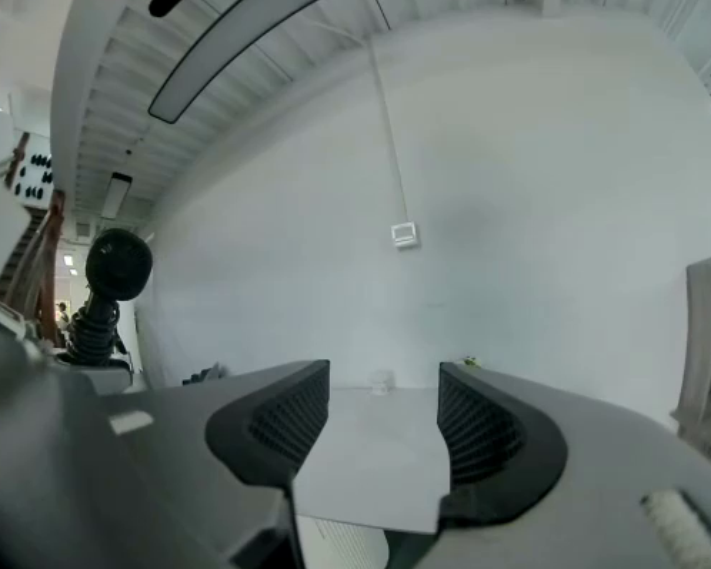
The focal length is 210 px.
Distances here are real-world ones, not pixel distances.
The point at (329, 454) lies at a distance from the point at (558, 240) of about 941 millimetres.
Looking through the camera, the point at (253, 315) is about 1140 millimetres away.
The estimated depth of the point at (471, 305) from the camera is 661 millimetres.
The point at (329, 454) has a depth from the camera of 512 millimetres.
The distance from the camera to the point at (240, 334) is 1201 millimetres.
